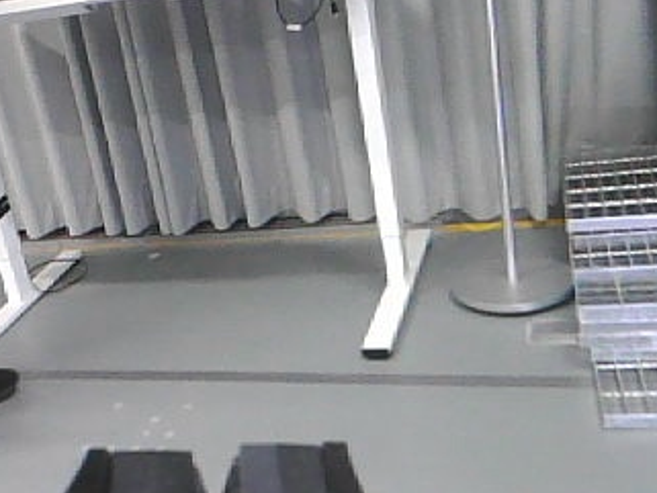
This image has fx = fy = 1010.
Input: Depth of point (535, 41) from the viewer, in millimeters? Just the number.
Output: 2547
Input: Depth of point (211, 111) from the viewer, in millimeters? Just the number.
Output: 2793
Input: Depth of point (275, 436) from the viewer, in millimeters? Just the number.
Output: 1902
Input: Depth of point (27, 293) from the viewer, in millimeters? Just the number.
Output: 2656
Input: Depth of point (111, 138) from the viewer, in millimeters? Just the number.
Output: 2867
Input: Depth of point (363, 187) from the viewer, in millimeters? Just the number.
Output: 2779
